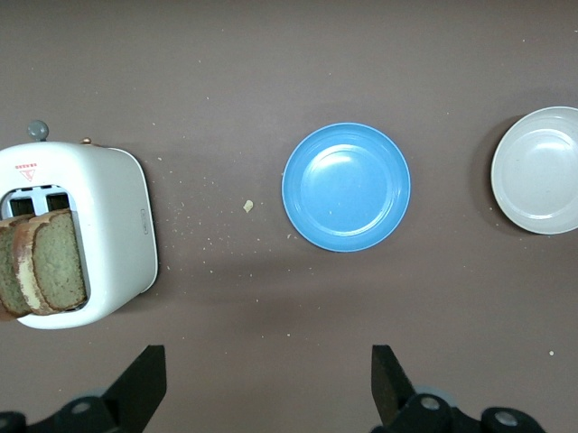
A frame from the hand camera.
[INFO] distance camera to pixel (73, 412) (centimeters): 10
[INFO] distance camera to the toaster at (117, 230) (centimeters): 44
[INFO] distance camera to pixel (405, 386) (centimeters): 12
[INFO] distance camera to pixel (246, 48) (centimeters): 54
